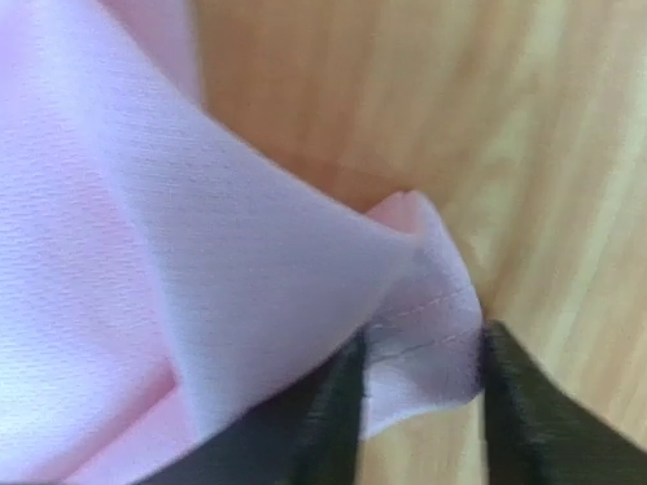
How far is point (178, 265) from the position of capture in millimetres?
122

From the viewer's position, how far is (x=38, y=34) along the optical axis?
0.118 meters

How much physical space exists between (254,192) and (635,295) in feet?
0.226

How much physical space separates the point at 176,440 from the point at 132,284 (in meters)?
0.030

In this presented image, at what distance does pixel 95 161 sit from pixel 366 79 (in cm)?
4.1

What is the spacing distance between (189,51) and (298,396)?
0.053 m

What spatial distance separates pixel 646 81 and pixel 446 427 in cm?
7.8

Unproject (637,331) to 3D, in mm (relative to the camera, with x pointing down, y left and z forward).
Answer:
(16, -56, 145)

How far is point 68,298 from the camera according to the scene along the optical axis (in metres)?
0.141

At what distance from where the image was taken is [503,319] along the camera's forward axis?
147 mm

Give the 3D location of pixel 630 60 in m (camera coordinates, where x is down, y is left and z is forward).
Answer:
(-0.027, -0.045, 0.118)

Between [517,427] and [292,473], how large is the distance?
0.029 meters

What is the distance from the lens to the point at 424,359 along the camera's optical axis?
143mm

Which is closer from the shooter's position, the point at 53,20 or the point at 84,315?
the point at 53,20

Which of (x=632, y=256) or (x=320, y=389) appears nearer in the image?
(x=320, y=389)

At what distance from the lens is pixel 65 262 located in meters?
0.138

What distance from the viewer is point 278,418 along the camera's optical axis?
100 millimetres

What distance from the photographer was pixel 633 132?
12.4 centimetres

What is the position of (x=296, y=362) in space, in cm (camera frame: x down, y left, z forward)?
(1.8, 0.4, 12.9)

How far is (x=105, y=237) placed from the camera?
136 millimetres
